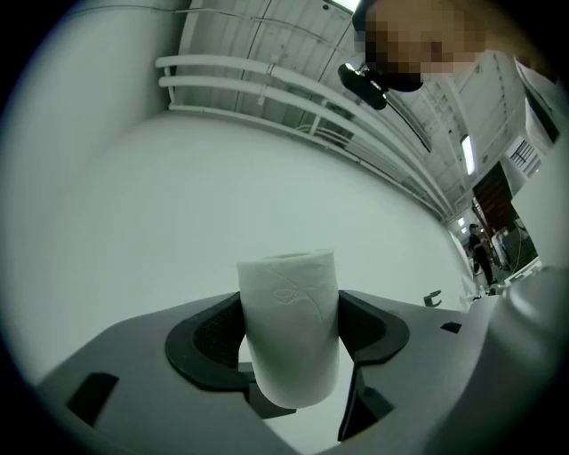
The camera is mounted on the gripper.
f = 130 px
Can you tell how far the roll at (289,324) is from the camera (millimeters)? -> Along the camera's viewing axis, the roll at (289,324) is 82 mm out.
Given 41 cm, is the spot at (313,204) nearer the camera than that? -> no
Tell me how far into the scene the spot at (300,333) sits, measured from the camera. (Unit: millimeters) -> The camera sees the spot at (300,333) at a depth of 82 mm.
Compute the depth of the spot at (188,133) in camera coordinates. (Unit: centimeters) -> Measured from the camera, the spot at (188,133) is 64.1 cm away.
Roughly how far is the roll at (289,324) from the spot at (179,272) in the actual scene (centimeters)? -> In the real scene, the roll at (289,324) and the spot at (179,272) are separated by 37.2 cm, point to point.
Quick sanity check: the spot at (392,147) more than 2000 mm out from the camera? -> no
